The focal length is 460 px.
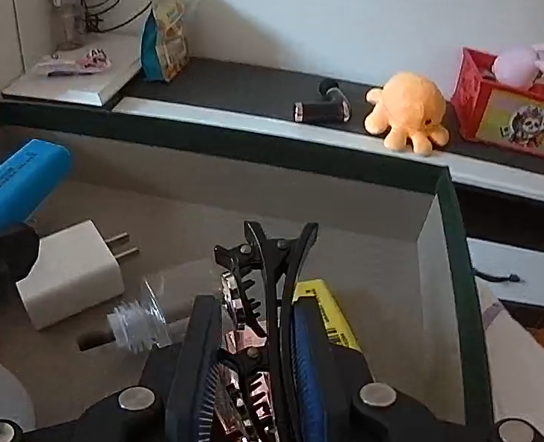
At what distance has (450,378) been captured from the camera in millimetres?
166

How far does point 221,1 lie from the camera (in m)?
1.104

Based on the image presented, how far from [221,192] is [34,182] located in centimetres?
13.5

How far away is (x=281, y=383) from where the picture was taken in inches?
3.98

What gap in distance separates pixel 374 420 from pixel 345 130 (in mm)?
929

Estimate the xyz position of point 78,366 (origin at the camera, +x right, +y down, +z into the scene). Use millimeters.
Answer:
(-84, 65, 183)

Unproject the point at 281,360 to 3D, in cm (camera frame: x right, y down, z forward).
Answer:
(0.2, 3.2, 10.4)

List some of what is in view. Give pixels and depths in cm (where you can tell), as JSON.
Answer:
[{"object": "white charger block", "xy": [75, 275], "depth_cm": 19.5}, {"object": "yellow highlighter", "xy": [331, 312]}, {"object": "thin black toothed hair clip", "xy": [280, 356], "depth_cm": 10.5}]

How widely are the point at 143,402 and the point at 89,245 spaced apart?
150 mm

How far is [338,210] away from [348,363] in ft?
0.569

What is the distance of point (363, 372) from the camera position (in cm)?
8.8

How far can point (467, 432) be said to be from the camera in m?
0.073

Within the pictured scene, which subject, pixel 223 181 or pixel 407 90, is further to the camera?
pixel 407 90

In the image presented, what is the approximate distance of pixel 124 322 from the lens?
17.9 cm

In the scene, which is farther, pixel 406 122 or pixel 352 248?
pixel 406 122

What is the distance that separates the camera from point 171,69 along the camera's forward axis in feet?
3.593

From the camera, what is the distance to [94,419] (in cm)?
6.9

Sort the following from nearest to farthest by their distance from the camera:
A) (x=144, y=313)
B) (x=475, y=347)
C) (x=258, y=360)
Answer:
1. (x=258, y=360)
2. (x=475, y=347)
3. (x=144, y=313)
